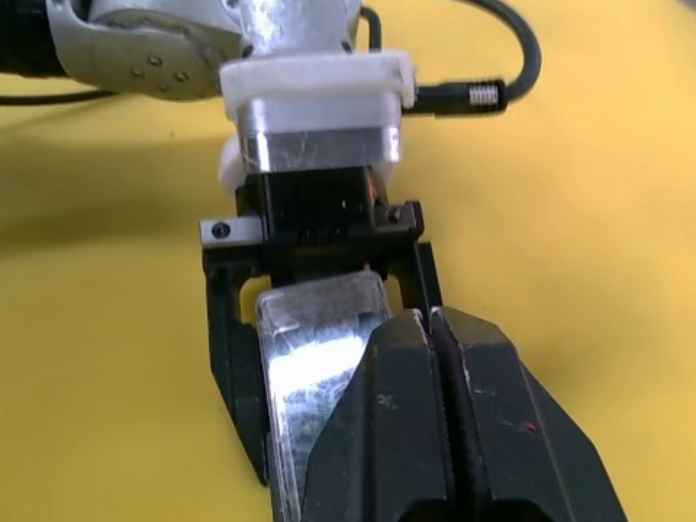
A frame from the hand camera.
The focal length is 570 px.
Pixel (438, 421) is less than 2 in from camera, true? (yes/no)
No
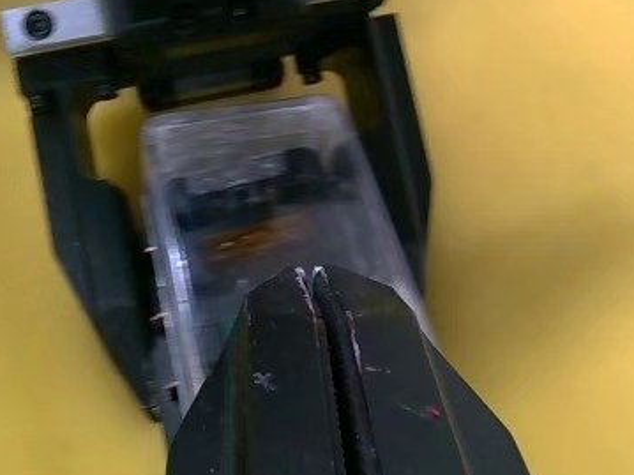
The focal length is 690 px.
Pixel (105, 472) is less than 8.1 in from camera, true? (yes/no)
Yes
